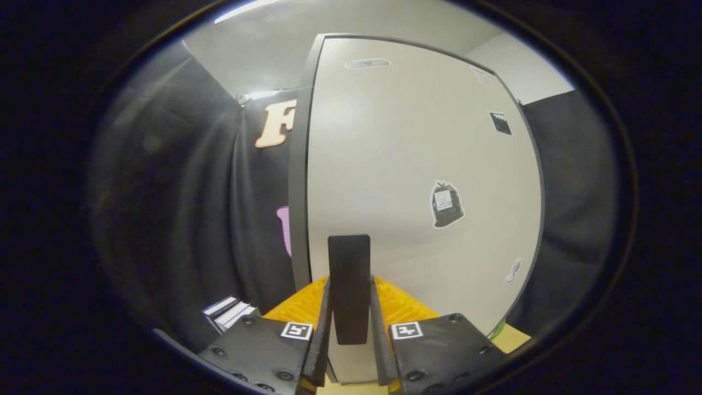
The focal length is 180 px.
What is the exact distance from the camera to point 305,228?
0.166m

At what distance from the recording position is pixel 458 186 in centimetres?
16.6

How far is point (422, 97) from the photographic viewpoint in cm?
16.8

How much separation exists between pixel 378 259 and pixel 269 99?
46.96 inches

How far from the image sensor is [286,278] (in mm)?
728

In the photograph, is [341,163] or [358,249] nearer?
[358,249]

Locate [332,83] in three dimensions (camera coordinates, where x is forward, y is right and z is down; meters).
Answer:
(0.169, -0.028, -0.169)

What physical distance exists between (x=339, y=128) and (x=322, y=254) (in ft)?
0.476

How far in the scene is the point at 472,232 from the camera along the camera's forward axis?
165mm

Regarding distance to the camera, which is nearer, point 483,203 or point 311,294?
point 311,294

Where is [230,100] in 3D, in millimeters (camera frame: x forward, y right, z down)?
(685, -744, -708)

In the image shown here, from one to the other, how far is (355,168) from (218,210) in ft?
2.791

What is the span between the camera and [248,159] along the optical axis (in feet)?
2.577

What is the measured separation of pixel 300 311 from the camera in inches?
3.29

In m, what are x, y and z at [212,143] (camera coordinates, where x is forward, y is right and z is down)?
(0.634, -0.714, -0.351)

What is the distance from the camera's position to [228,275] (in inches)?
26.15

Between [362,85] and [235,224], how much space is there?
88.7 cm

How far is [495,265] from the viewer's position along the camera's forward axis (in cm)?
16.4

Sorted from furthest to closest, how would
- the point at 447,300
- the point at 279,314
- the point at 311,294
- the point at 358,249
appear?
the point at 447,300 → the point at 358,249 → the point at 311,294 → the point at 279,314

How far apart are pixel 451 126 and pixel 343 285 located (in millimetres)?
216

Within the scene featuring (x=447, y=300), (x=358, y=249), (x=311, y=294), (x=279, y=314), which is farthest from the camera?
(x=447, y=300)

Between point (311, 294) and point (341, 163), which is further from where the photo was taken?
point (341, 163)

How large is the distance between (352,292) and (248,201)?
2.722 ft
